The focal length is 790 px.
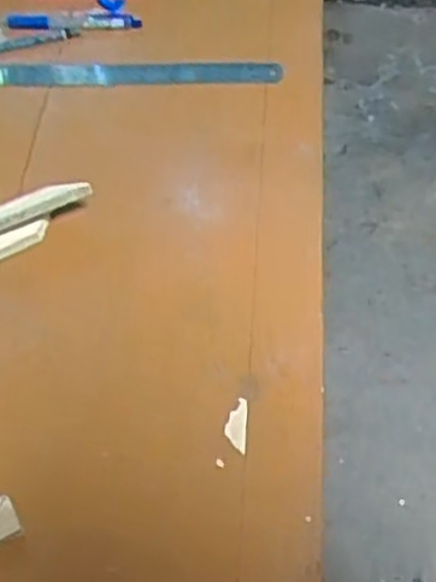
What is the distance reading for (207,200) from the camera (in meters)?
0.657

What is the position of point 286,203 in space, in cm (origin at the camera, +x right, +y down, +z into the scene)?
(5.7, -7.1, 66.4)

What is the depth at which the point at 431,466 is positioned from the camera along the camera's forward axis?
1339 millimetres

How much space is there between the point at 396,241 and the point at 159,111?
1049 millimetres

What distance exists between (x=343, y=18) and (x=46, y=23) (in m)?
1.395

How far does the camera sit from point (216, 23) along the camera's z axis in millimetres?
797

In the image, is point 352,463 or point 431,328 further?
point 431,328

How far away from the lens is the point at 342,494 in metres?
1.299

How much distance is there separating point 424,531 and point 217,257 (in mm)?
838

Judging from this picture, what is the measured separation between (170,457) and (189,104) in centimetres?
34.6

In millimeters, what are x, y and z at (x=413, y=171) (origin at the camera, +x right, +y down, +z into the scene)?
(441, -264, 1791)

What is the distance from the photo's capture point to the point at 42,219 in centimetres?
62.9

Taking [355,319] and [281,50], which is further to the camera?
[355,319]

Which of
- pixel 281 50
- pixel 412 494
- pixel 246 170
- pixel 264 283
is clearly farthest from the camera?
pixel 412 494

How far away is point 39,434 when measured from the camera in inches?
20.91

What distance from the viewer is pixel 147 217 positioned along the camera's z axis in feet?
2.139

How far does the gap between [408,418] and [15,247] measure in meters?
0.964

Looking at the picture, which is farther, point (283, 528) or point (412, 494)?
point (412, 494)

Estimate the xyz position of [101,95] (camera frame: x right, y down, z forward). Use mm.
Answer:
(-103, -172, 739)

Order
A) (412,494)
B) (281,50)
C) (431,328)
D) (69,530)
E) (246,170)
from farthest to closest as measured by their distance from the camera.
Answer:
(431,328)
(412,494)
(281,50)
(246,170)
(69,530)

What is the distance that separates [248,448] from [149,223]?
0.221m

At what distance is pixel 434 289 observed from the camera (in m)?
1.607

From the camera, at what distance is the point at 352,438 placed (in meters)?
1.374
